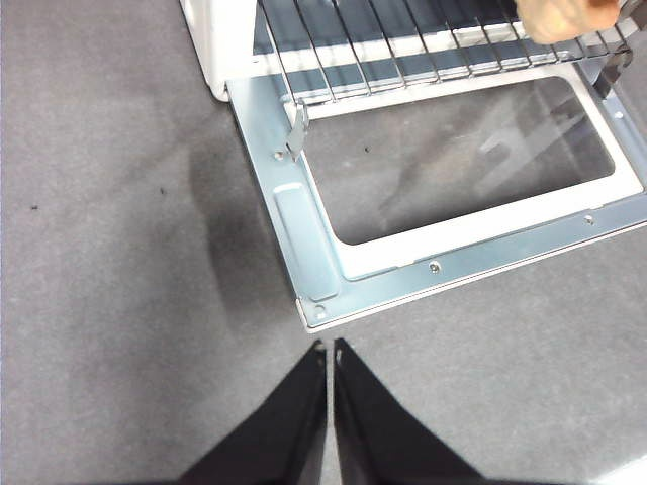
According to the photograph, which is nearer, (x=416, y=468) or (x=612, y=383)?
(x=416, y=468)

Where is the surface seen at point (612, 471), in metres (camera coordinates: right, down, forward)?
(0.181, 0.147, 0.295)

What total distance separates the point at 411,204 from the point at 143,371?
0.673ft

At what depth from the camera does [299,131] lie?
258mm

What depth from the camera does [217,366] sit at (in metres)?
0.267

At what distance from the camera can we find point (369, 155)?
0.338 metres

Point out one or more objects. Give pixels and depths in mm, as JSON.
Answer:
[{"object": "bread", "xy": [561, 15], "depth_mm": 274}]

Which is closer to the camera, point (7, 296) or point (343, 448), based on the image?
point (343, 448)

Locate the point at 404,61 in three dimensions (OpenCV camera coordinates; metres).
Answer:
(0.052, -0.128, 0.323)

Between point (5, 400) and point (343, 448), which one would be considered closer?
point (343, 448)

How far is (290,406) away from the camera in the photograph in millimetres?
84

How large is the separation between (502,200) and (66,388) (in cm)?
31.2

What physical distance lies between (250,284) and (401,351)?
10.5cm

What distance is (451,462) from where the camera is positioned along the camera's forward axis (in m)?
0.069

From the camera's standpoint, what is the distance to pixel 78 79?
31.0cm

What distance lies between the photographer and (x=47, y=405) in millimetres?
242

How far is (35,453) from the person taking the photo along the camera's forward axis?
23.4 centimetres

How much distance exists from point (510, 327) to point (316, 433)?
0.259 m
